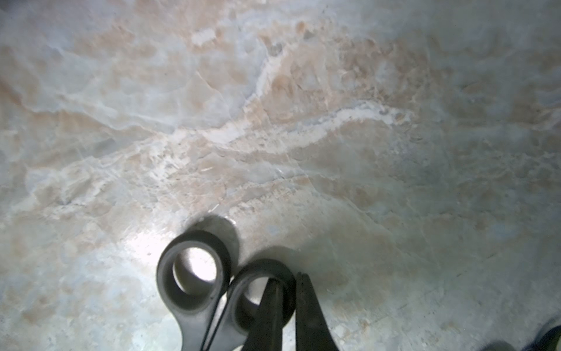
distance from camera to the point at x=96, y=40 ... 8.1 cm
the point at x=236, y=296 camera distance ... 9.2 cm
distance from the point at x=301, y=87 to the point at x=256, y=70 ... 2.0 cm
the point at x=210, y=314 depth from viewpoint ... 9.2 cm
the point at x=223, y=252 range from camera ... 9.2 cm
